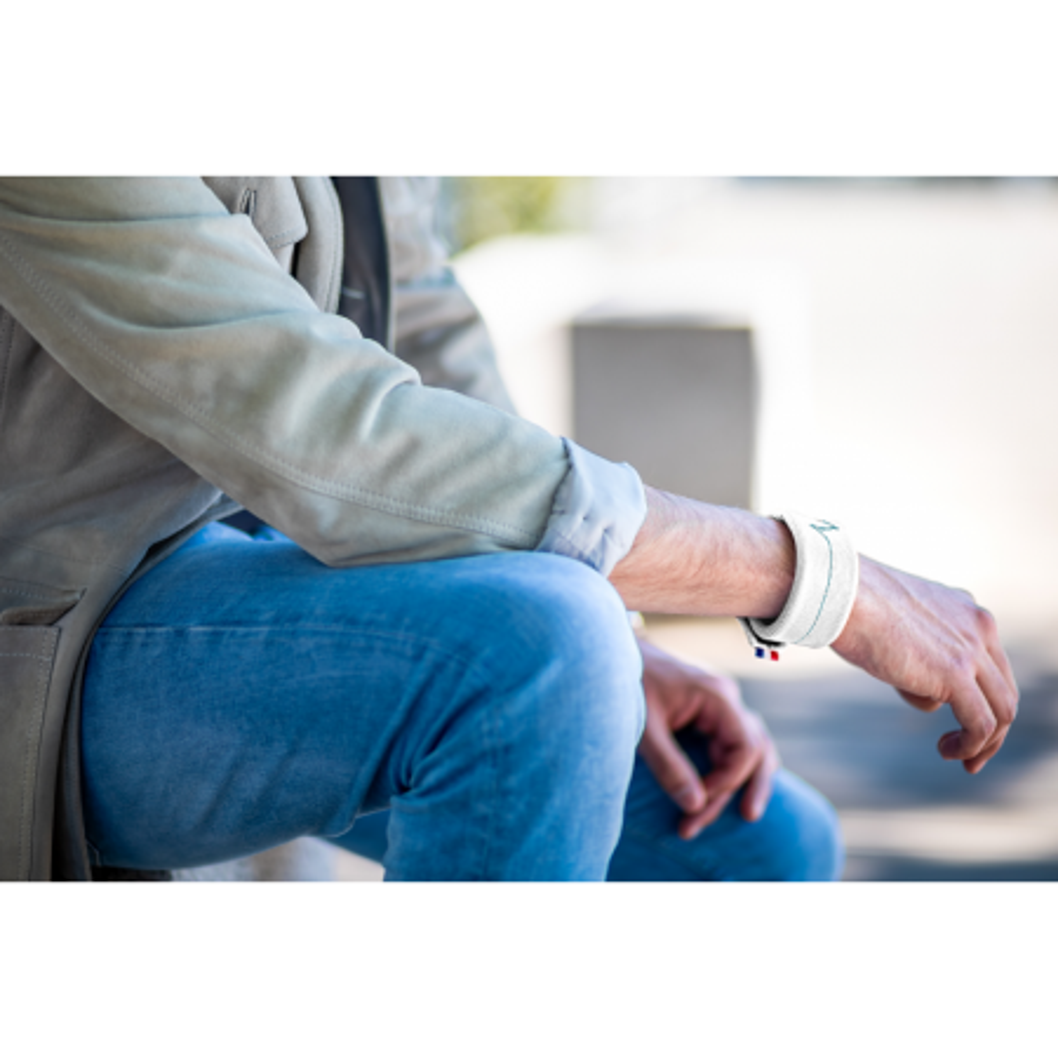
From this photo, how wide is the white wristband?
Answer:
Roughly 1.4in
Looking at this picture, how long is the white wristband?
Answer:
Roughly 3.3in
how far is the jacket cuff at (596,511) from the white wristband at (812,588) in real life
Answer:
Roughly 5.8in
